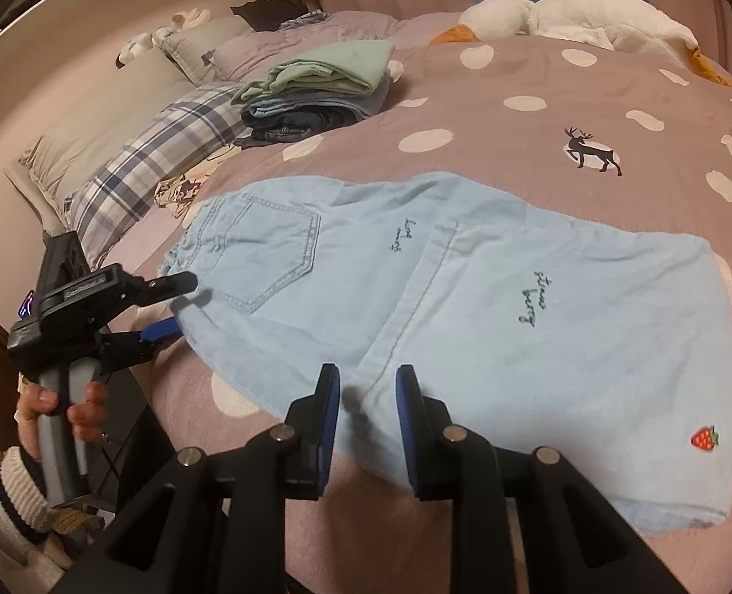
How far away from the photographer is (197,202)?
1.412ft

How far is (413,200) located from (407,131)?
194 millimetres

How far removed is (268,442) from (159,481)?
0.034 metres

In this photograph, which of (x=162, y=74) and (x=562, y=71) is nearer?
(x=562, y=71)

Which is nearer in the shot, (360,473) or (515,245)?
(360,473)

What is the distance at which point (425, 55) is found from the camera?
0.467m

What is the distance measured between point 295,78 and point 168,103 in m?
0.757

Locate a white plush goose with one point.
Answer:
(570, 18)

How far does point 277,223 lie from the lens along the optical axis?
0.261 metres

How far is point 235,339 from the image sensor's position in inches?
8.20

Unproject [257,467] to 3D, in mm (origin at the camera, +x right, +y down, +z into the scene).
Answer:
(-27, 42, 65)

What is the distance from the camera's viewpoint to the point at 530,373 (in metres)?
0.131

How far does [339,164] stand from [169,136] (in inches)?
20.07

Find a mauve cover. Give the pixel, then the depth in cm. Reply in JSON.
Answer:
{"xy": [519, 134], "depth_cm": 29.1}

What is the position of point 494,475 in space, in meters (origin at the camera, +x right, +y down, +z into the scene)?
(0.031, 0.043, 0.061)

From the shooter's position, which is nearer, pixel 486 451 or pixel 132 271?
pixel 486 451

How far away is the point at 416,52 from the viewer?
48.0 cm

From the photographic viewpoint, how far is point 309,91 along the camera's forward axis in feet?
1.332

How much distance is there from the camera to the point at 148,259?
38.1cm
